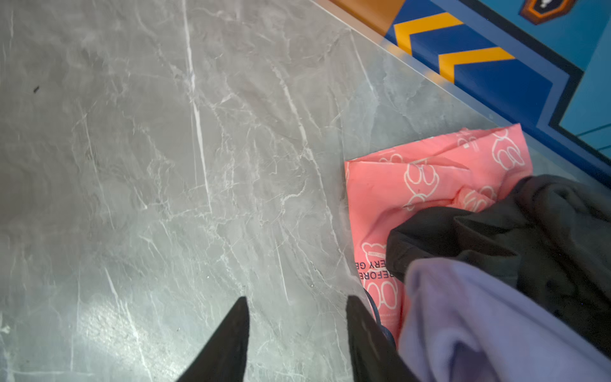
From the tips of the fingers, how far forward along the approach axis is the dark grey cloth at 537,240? About 92 mm.
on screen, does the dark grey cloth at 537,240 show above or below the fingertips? Above.
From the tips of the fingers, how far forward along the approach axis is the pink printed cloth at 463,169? About 173 mm.
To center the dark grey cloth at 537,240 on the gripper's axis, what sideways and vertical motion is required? Right by 224 mm; down by 45 mm.
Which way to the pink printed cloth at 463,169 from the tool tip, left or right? Right.
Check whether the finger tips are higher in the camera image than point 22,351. Yes.
